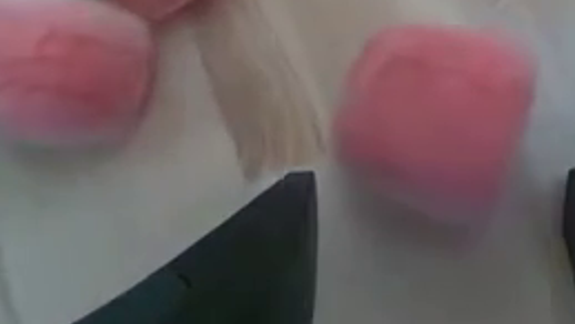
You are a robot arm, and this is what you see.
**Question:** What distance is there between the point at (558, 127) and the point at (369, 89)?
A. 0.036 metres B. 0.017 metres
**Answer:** A

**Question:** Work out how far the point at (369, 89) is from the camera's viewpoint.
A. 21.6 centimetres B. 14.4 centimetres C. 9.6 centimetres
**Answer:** C

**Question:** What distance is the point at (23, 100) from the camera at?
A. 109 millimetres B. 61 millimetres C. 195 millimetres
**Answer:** A

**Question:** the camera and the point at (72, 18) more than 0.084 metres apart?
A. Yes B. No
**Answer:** A

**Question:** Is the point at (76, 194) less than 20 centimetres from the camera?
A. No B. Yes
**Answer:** B

